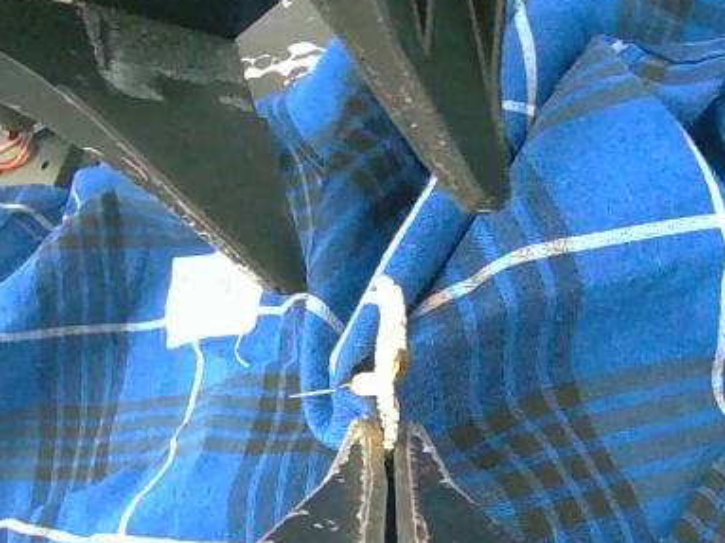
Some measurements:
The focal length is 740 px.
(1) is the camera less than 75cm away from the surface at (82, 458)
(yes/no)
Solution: yes
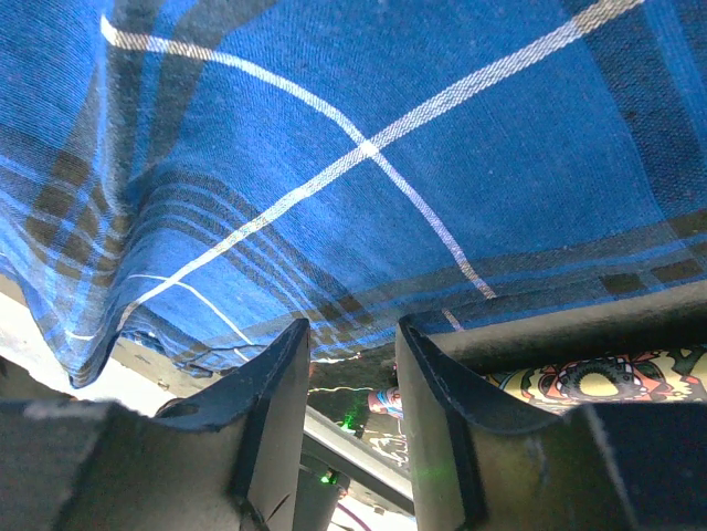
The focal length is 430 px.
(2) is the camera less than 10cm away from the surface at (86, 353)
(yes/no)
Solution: no
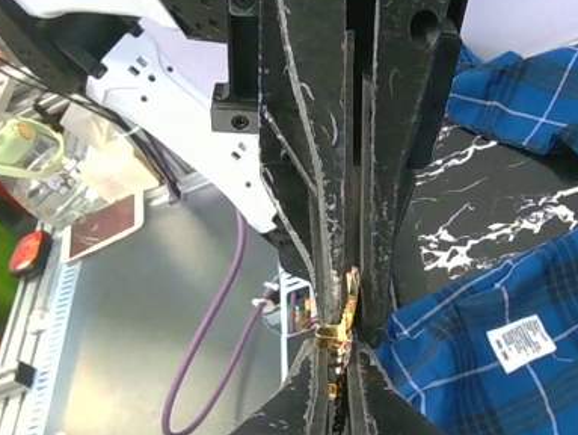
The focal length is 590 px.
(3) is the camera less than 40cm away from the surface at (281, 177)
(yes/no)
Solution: yes
